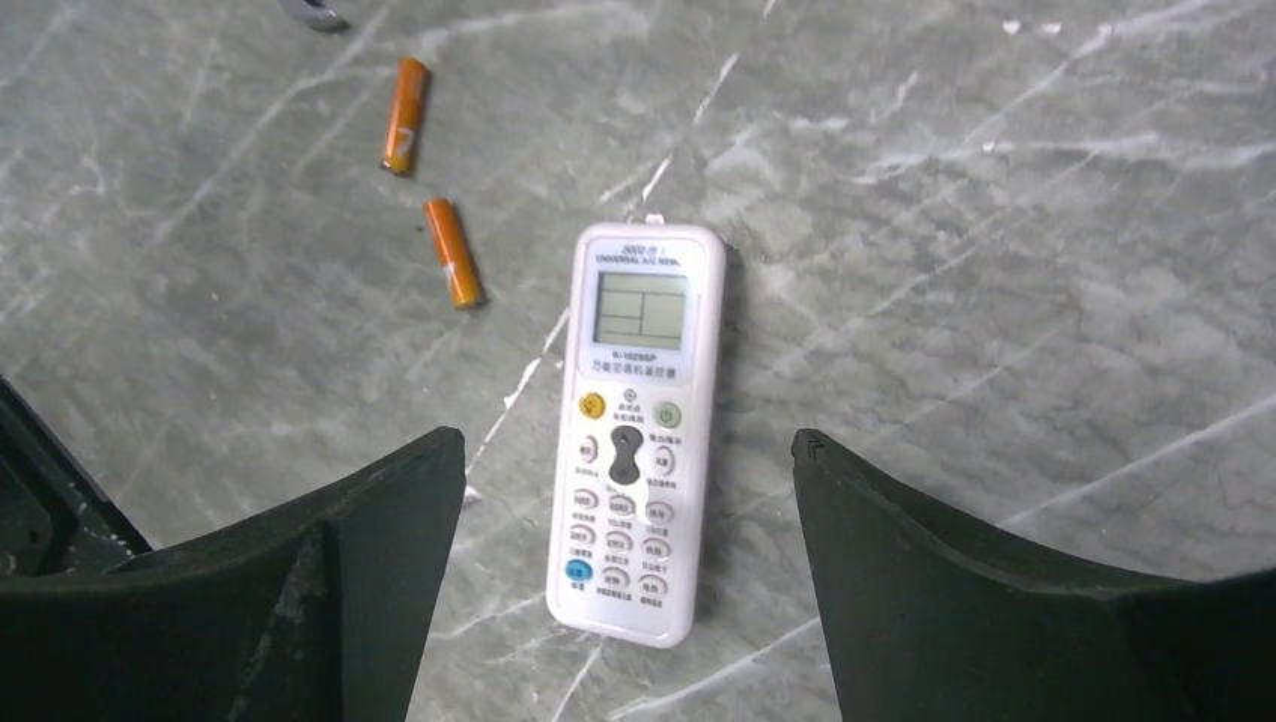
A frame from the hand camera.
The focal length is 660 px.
In terms of distance to the camera, which is greater: the orange battery @ column 414, row 74 or the white remote control @ column 649, row 277?
Answer: The more distant is the orange battery.
Exceeds 99 millimetres in width: the white remote control @ column 649, row 277? Answer yes or no.
Answer: No.
Figure out the length of the white remote control @ column 649, row 277.
Answer: I'd put the white remote control @ column 649, row 277 at 131 millimetres.
